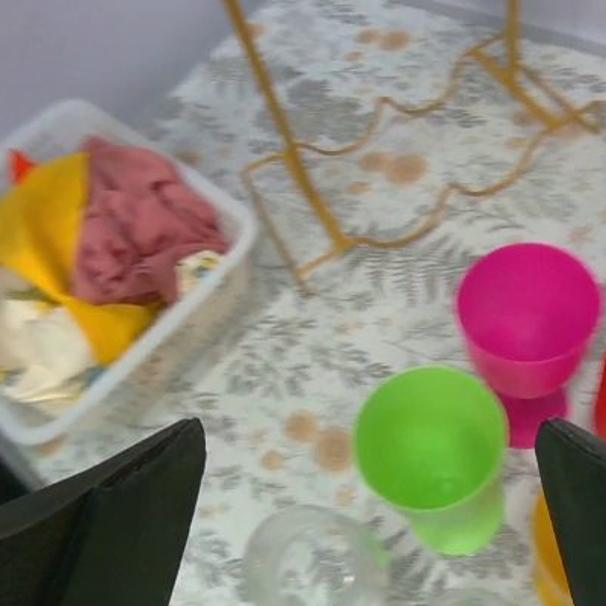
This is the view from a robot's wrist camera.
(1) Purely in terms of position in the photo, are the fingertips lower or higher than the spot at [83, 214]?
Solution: lower
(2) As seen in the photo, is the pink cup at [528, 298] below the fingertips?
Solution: no
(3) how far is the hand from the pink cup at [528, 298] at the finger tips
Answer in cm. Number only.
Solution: 28
